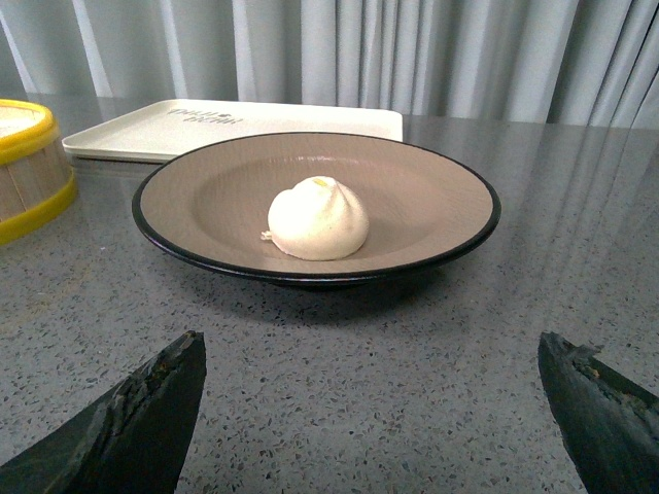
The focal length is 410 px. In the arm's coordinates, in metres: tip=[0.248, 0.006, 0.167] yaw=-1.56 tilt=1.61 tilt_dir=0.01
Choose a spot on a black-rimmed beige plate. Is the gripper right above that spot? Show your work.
Black-rimmed beige plate: pixel (432, 197)
Going straight down, the gripper lands: below the picture
Gap right in the picture ~ 0.060 m
Gap up in the picture ~ 0.186 m
Picture right, in the arm's axes = (cos(yaw), sin(yaw)) = (cos(-1.56), sin(-1.56)) = (0.011, -1.000)
Picture up, in the arm's axes = (-sin(yaw), cos(yaw)) = (1.000, 0.011)
Move = gap right * picture right + gap up * picture up = 0.060 * (0.011, -1.000) + 0.186 * (1.000, 0.011) = (0.187, -0.058) m
Goal = tip + move = (0.248, 0.006) + (0.187, -0.058) = (0.435, -0.052) m
Distance to move = sqrt(0.187**2 + (-0.058)**2) = 0.196 m
Lined up (within 0.02 m)? 0.196 >= 0.02, so no
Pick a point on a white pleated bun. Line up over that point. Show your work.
White pleated bun: pixel (317, 216)
Going straight down, the gripper lands: below the picture
Gap right in the picture ~ -0.016 m
Gap up in the picture ~ 0.119 m
Picture right, in the arm's axes = (cos(yaw), sin(yaw)) = (cos(-1.56), sin(-1.56)) = (0.011, -1.000)
Picture up, in the arm's axes = (-sin(yaw), cos(yaw)) = (1.000, 0.011)
Move = gap right * picture right + gap up * picture up = -0.016 * (0.011, -1.000) + 0.119 * (1.000, 0.011) = (0.119, 0.017) m
Goal = tip + move = (0.248, 0.006) + (0.119, 0.017) = (0.367, 0.023) m
Distance to move = sqrt(0.119**2 + 0.017**2) = 0.120 m
Already lined up (within 0.02 m)? 0.120 >= 0.02, so no
